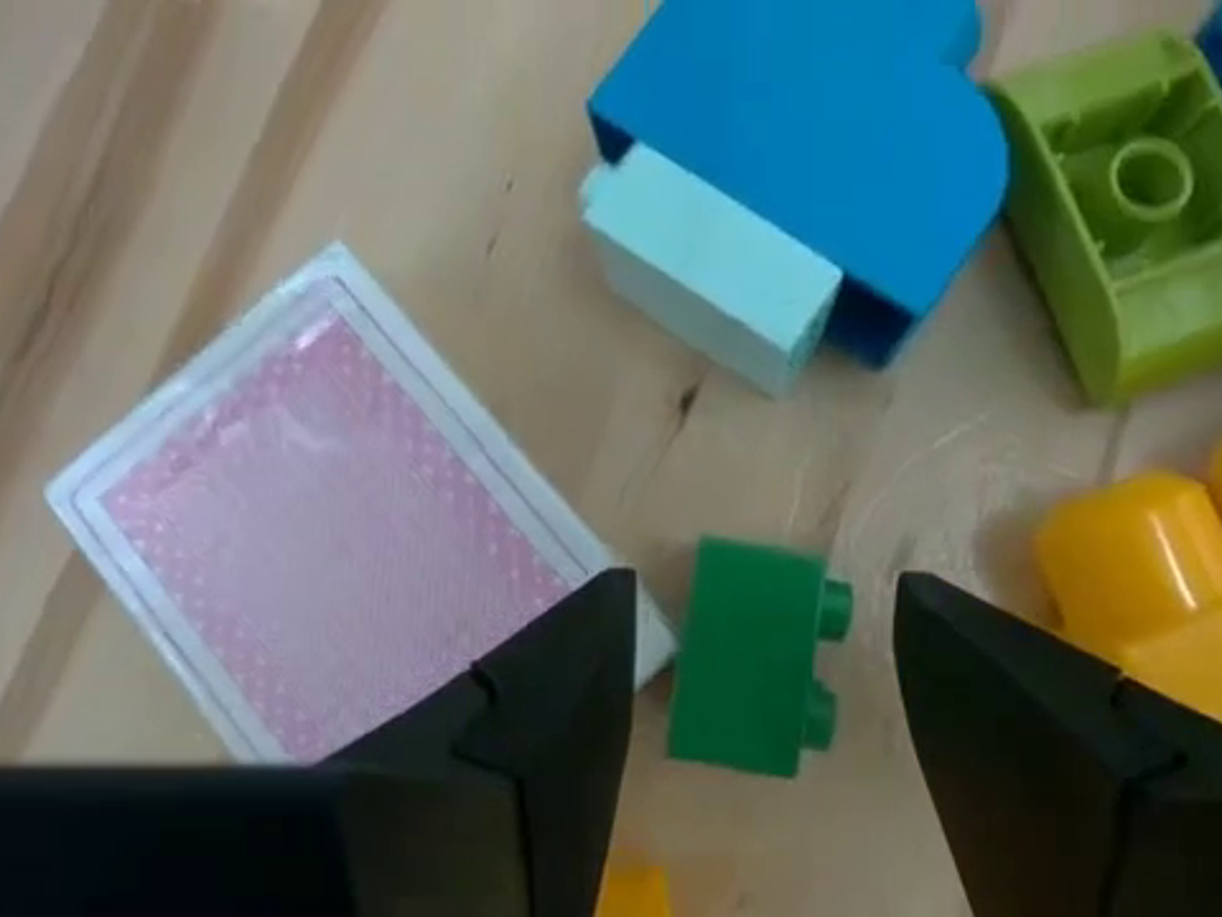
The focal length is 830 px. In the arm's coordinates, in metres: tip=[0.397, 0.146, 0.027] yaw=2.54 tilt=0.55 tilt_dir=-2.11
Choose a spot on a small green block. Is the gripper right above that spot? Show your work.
Small green block: pixel (754, 653)
Going straight down, the gripper lands at: (767, 603)
Offset right in the image ≈ -0.003 m
Offset up in the image ≈ -0.007 m
Image right, in the arm's axes = (cos(yaw), sin(yaw)) = (cos(2.54), sin(2.54)) = (-0.824, 0.566)
Image up, in the arm's axes = (-sin(yaw), cos(yaw)) = (-0.566, -0.824)
Move = offset right × image right + offset up × image up = -0.003 × (-0.824, 0.566) + (-0.007) × (-0.566, -0.824) = (0.006, 0.004) m
Target = tip + move = (0.397, 0.146) + (0.006, 0.004) = (0.403, 0.150) m
Distance to move = √(0.006² + 0.004²) = 0.007 m
Lined up (within 0.02 m)? 0.007 < 0.02, so yes
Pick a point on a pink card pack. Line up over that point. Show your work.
Pink card pack: pixel (347, 533)
Going straight down, the gripper lands at: (767, 603)
Offset right in the image ≈ -0.067 m
Offset up in the image ≈ 0.011 m
Image right, in the arm's axes = (cos(yaw), sin(yaw)) = (cos(2.54), sin(2.54)) = (-0.824, 0.566)
Image up, in the arm's axes = (-sin(yaw), cos(yaw)) = (-0.566, -0.824)
Move = offset right × image right + offset up × image up = -0.067 × (-0.824, 0.566) + 0.011 × (-0.566, -0.824) = (0.049, -0.047) m
Target = tip + move = (0.397, 0.146) + (0.049, -0.047) = (0.446, 0.099) m
Distance to move = √(0.049² + (-0.047)²) = 0.068 m
Lined up already (within 0.02 m)? 0.068 ≥ 0.02, so no
